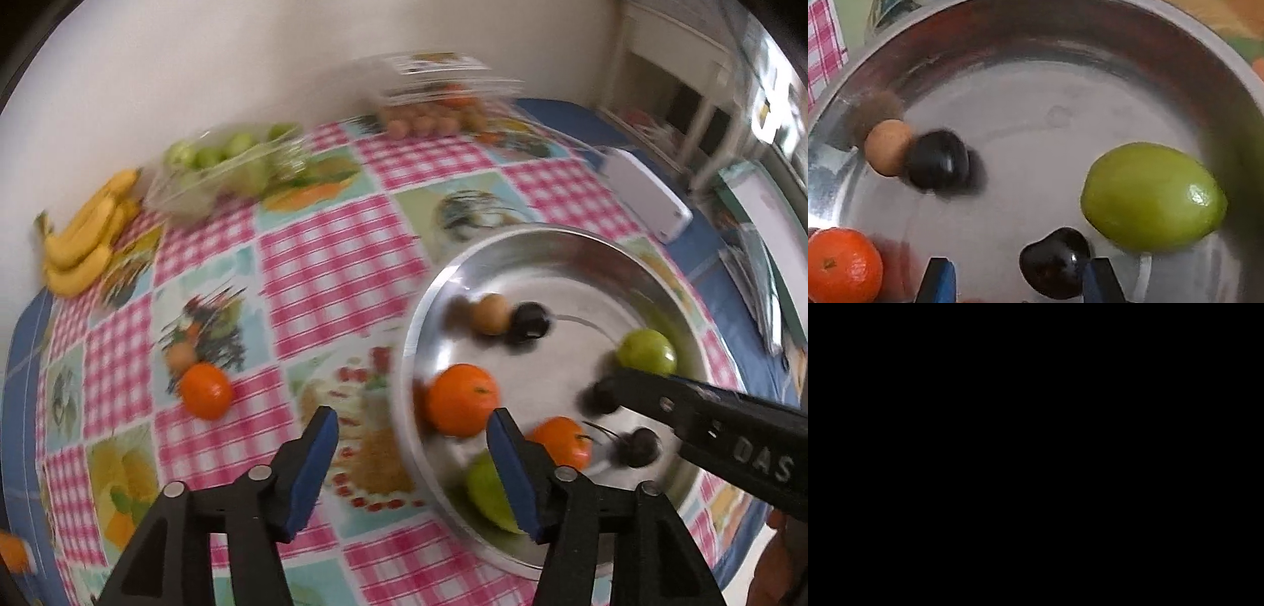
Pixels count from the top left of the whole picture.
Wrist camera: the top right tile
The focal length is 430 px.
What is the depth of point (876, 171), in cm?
19.5
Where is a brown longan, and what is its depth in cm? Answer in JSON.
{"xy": [889, 147], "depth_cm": 19.1}
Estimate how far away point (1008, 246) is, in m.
0.184
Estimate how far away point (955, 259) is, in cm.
18.9
